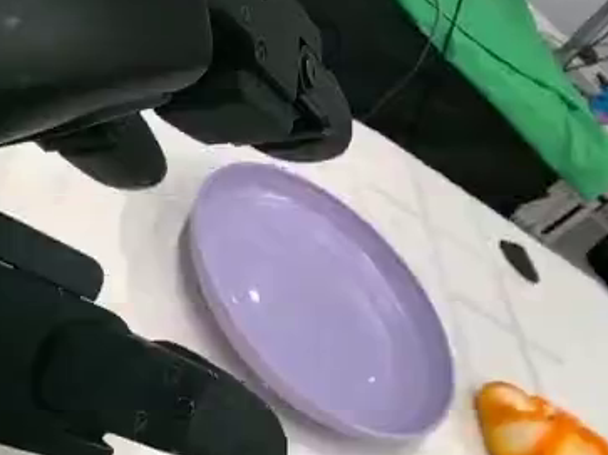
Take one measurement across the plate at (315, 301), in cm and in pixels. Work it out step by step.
Physical span: about 19.3 cm
Opposite edges: (209, 175), (425, 433)
Span in pixels = sqrt((425 - 209)^2 + (433 - 175)^2) = 336 px
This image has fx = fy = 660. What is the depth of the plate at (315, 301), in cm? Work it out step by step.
Distance from the camera = focal length * physical span / span in pixels = 660 * 19.3 / 336 = 37.9 cm
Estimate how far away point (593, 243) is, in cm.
177.2
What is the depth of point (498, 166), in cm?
89.3
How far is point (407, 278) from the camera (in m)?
0.46
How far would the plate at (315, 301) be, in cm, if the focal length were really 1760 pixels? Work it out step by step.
Distance from the camera = focal length * physical span / span in pixels = 1760 * 19.3 / 336 = 101.1 cm
